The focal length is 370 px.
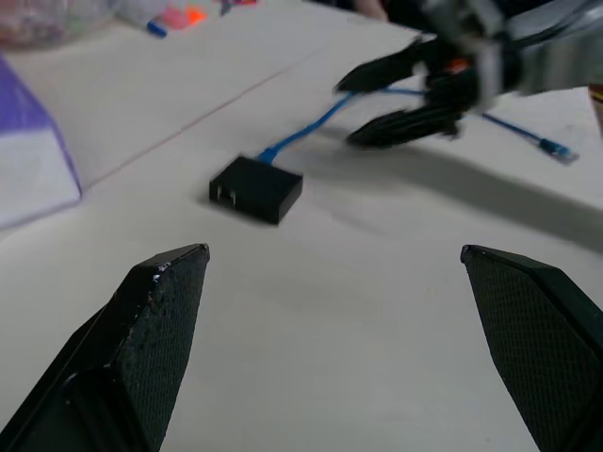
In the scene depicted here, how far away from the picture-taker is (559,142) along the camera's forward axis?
42.5 cm

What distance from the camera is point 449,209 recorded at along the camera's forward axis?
29.5 cm

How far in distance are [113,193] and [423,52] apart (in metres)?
0.260

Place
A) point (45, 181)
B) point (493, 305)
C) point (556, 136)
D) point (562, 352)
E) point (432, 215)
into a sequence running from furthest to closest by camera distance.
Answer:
point (556, 136), point (432, 215), point (45, 181), point (493, 305), point (562, 352)

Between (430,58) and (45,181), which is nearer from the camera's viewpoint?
(45,181)

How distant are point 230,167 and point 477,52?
198 mm

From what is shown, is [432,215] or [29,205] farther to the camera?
[432,215]

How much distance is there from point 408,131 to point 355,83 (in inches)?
2.97

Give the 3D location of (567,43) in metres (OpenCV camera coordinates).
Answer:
(0.185, -0.129, 0.253)

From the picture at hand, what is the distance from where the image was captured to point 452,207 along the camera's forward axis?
0.973 feet

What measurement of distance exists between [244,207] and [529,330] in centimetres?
20.5

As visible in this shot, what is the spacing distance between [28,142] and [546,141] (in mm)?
458

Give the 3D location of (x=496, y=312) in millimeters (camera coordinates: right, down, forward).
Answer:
(45, 19, 85)

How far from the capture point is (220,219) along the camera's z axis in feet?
0.837

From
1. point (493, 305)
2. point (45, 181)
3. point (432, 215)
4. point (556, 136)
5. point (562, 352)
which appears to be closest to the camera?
point (562, 352)

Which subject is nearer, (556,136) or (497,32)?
(497,32)

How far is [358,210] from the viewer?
0.279m

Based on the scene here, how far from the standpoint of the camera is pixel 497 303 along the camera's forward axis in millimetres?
85

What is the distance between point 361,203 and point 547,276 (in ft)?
0.704

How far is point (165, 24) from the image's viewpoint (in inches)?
20.55

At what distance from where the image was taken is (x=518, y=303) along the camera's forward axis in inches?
3.03

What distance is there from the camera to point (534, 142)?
40.7cm

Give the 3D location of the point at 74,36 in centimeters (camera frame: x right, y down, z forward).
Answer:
(-26.5, -22.8, 43.3)
